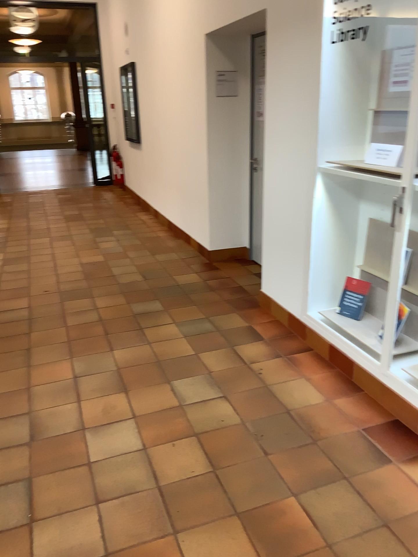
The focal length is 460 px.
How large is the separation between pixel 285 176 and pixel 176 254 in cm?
205

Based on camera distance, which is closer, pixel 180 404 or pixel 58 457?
pixel 58 457

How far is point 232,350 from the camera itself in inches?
119

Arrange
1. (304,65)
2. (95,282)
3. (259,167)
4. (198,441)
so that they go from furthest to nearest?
(259,167) > (95,282) > (304,65) > (198,441)

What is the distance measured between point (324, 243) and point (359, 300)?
0.41 m

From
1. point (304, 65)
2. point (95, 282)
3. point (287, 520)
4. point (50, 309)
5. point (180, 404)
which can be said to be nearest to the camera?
point (287, 520)

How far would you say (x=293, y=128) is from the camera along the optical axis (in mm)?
3020

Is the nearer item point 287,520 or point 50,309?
point 287,520

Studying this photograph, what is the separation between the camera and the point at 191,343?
3.10 m

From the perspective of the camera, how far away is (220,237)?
4734 millimetres

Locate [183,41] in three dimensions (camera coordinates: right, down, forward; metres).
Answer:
(-0.27, -2.46, 4.92)

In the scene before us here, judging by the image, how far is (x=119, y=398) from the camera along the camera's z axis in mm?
2529

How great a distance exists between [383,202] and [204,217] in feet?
7.25

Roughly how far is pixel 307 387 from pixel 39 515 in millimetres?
1490

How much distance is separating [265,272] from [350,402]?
4.53 ft

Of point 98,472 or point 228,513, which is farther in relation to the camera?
point 98,472

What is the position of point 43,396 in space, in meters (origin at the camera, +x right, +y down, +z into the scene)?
(-0.91, 0.68, 2.55)

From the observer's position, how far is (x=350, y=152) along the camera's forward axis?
9.20 feet

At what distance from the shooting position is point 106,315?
3527mm

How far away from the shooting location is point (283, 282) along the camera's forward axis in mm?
3400

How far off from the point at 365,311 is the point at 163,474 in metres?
1.62

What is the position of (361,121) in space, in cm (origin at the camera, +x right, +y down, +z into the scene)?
(92, -91, 279)

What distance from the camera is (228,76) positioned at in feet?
13.8
